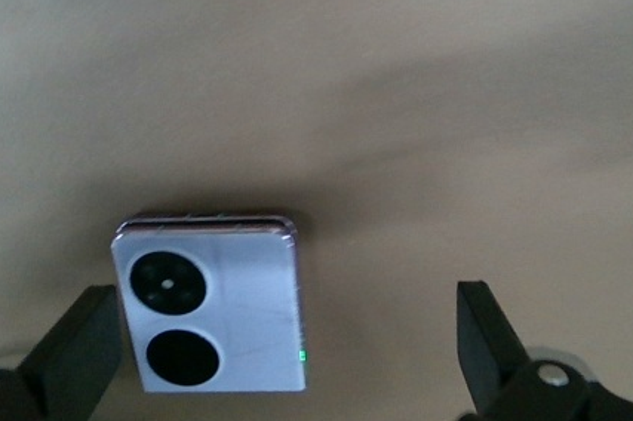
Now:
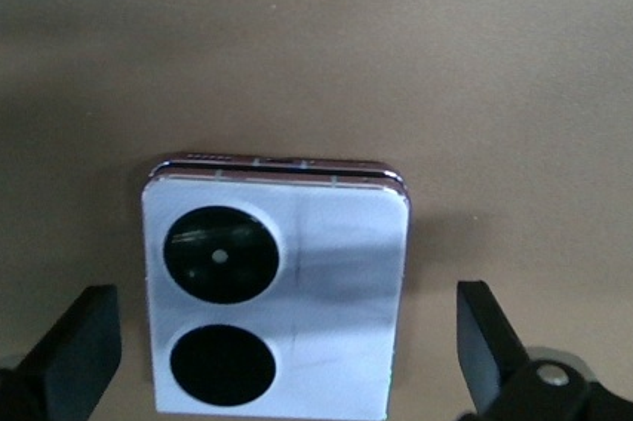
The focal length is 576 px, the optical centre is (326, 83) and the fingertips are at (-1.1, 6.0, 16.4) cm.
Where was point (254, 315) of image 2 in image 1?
[198, 322]
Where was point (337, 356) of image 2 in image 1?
[260, 347]
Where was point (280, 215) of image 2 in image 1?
[203, 255]
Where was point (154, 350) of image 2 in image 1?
[136, 349]
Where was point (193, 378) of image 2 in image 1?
[164, 367]
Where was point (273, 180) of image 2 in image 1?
[197, 230]
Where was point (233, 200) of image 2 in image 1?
[170, 247]
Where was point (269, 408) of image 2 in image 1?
[219, 385]
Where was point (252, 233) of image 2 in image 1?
[186, 267]
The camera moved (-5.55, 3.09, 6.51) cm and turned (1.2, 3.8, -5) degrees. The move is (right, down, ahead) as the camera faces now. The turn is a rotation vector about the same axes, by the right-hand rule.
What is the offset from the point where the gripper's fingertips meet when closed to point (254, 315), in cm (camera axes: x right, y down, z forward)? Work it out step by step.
Match in image 1: (198, 322)
Lens distortion: small
With the camera's turn undone = (198, 322) rotated by (-1.2, -3.8, 5) degrees = (134, 327)
Disparity in x = 134 − 254 = -120 px
Pixels from centre = 134 − 326 = -192 px
Depth = (focal length × move right − pixels from centre × move ahead) ÷ disparity = (576 × (-5.55) − (-192) × 6.51) ÷ (-120) = (-3196.8 − (-1249.92)) ÷ (-120) = -1946.88 ÷ (-120) = 16.2 cm
Right of the camera = (x − centre x) × depth ÷ focal length = (254 − 326) × 16.2 ÷ 576 = -2.0 cm
Down from the camera = (y − centre y) × depth ÷ focal length = (315 − 83) × 16.2 ÷ 576 = 6.5 cm
Offset = (right, down, depth) − fingertips = (-2.0, 6.5, 16.2) − (-1.1, 6.0, 16.4) = (-0.9, 0.5, -0.2) cm
Would the fingertips close on that exact spot? yes
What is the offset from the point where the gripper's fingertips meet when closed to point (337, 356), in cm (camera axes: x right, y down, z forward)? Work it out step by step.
Match in image 1: (260, 347)
Lens distortion: small
With the camera's turn undone = (260, 347) rotated by (-1.2, -3.8, 5) degrees = (196, 356)
Disparity in x = 196 − 337 = -141 px
Pixels from centre = 196 − 326 = -130 px
Depth = (focal length × move right − pixels from centre × move ahead) ÷ disparity = (576 × (-5.55) − (-130) × 6.51) ÷ (-141) = (-3196.8 − (-846.3)) ÷ (-141) = -2350.5 ÷ (-141) = 16.7 cm
Right of the camera = (x − centre x) × depth ÷ focal length = (337 − 326) × 16.7 ÷ 576 = 0.3 cm
Down from the camera = (y − centre y) × depth ÷ focal length = (356 − 83) × 16.7 ÷ 576 = 7.9 cm
Offset = (right, down, depth) − fingertips = (0.3, 7.9, 16.7) − (-1.1, 6.0, 16.4) = (1.4, 1.9, 0.3) cm
Would the fingertips close on that exact spot? no
